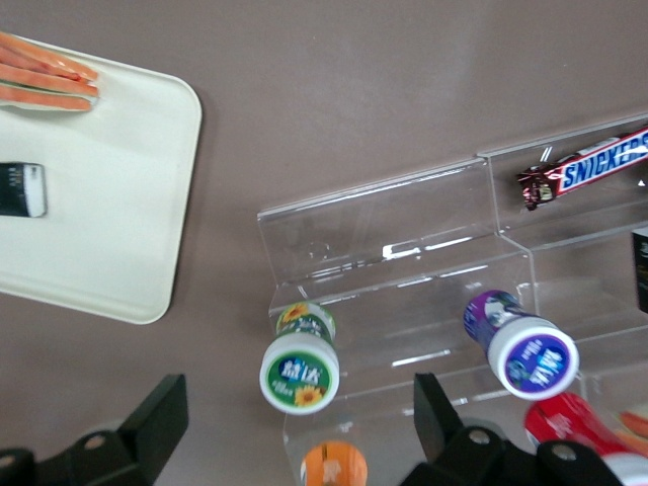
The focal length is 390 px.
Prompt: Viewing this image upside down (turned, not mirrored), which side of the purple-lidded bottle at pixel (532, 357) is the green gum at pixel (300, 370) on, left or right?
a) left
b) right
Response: b)

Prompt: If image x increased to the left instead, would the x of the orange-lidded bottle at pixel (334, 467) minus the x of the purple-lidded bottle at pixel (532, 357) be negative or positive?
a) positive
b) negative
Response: a)

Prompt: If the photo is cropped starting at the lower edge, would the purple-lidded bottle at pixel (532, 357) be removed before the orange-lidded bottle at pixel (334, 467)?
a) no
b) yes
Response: a)

